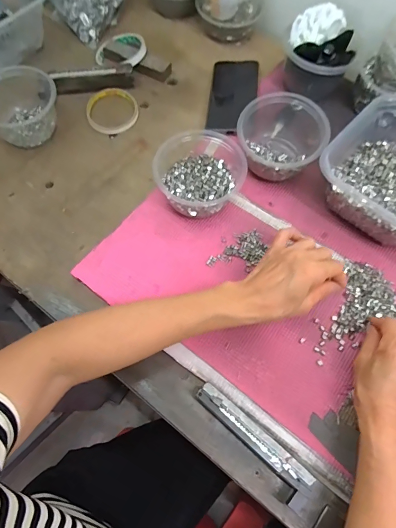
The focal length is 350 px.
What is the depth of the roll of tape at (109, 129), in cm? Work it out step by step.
Edge pixels: (86, 112), (139, 112)
Physical span ≈ 8.5 cm
Span in pixels = 139 − 86 = 53 px
Depth = focal length × physical span / span in pixels = 350 × 8.5 / 53 = 56.1 cm
